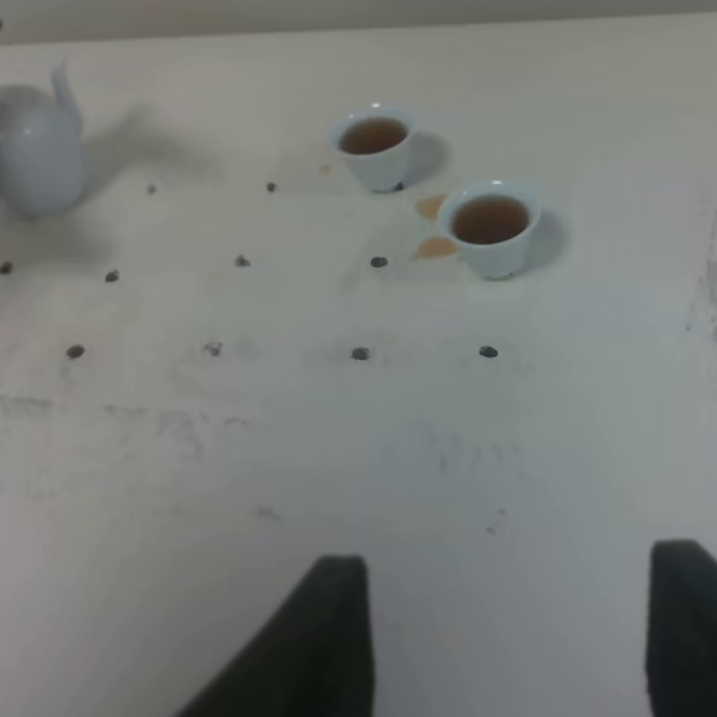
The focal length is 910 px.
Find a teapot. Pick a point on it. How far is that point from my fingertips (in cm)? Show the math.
Where the fingertips would meet: at (488, 586), depth ≈ 12.0 cm
Teapot: at (36, 153), depth ≈ 59.3 cm
Ahead = object depth - fingertip depth = 59.3 - 12.0 = 47.3 cm
Right of the fingertips ≈ -28.2 cm
Down from the fingertips ≈ -16.4 cm
Total distance = sqrt(ahead^2 + right^2 + down^2) = sqrt(47.3^2 + (-28.2)^2 + (-16.4)^2) = 57.5 cm
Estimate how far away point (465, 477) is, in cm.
44.3
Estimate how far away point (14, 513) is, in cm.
46.2
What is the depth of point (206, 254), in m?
0.58
